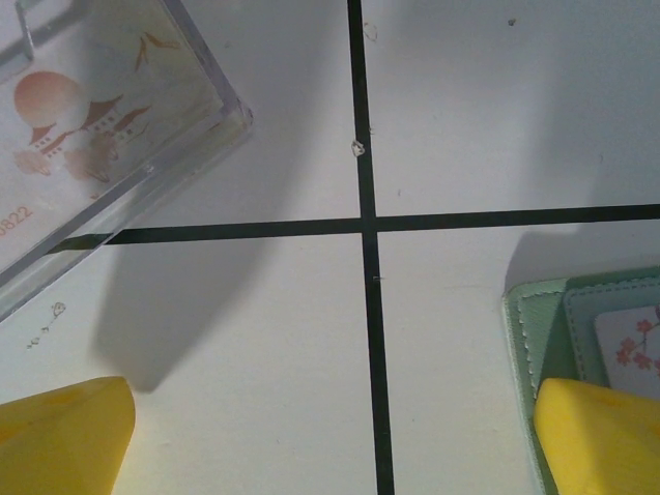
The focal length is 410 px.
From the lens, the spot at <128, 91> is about 8.9 centimeters away.
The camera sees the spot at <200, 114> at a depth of 10.0 centimeters.
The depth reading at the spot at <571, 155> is 10.8 centimeters.
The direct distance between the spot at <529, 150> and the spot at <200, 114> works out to 8.5 centimeters.
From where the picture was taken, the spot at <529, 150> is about 10.9 centimeters away.
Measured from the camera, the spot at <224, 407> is 9.8 centimeters away.
